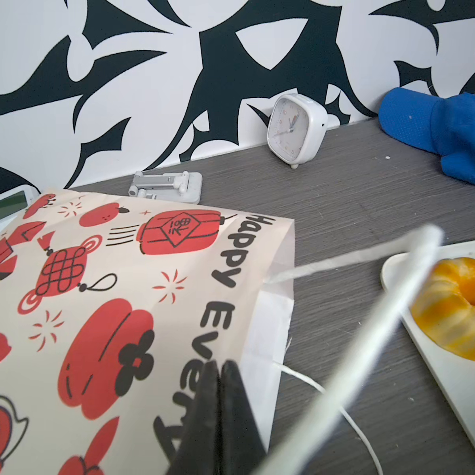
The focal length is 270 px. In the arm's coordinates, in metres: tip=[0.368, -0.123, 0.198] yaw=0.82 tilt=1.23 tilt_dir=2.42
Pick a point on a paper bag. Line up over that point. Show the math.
Paper bag: at (38, 371)
Where the gripper would land: (232, 448)
Error right in the image ~ -0.096 m
Error up in the image ~ 0.017 m
Image right, in the arm's axes = (cos(yaw), sin(yaw)) = (cos(0.82), sin(0.82)) = (0.682, 0.731)
Image up, in the arm's axes = (-sin(yaw), cos(yaw)) = (-0.731, 0.682)
Move = error right * image right + error up * image up = -0.096 * (0.682, 0.731) + 0.017 * (-0.731, 0.682) = (-0.078, -0.059) m
Target = tip + move = (0.368, -0.123) + (-0.078, -0.059) = (0.290, -0.182) m
Distance to move = sqrt((-0.078)**2 + (-0.059)**2) = 0.098 m
Lined up before moving (within 0.02 m)? 0.098 >= 0.02, so no
